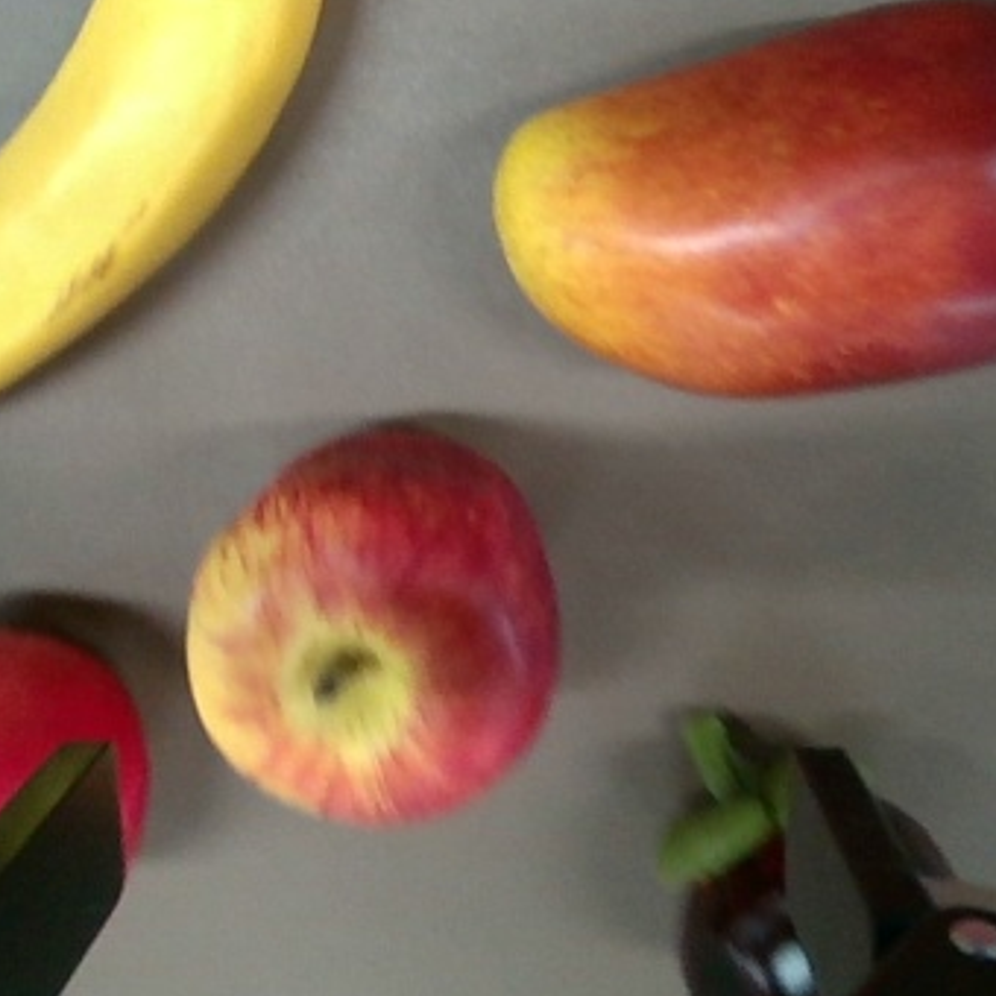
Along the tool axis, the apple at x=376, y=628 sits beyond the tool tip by 4 centimeters.
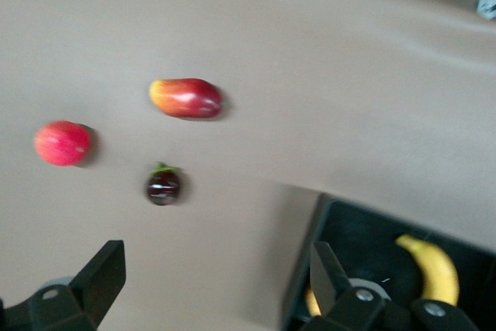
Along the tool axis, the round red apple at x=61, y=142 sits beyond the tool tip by 35 centimeters.
